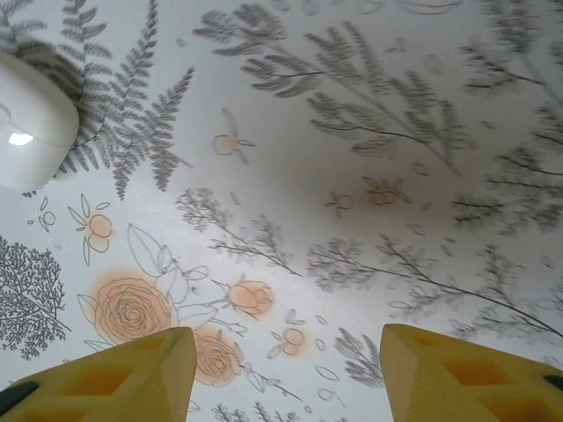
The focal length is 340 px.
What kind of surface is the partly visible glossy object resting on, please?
It is resting on a pale surface printed with a botanical pattern.

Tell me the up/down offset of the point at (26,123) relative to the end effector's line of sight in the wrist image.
1.9 inches up

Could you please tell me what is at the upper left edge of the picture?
A smooth, glossy white rounded object

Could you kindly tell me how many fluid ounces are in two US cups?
16 fluid ounces

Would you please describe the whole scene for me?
The camera looks down at a pale surface printed with ferns, leafy sprigs, and orange-tinted flowers and berries. Two yellow gripper fingers come in from the bottom, and part of a shiny white object shows at one edge. Most of the surface is otherwise clear.

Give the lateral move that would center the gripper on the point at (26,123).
3.7 inches left

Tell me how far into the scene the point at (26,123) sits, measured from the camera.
4.8 inches

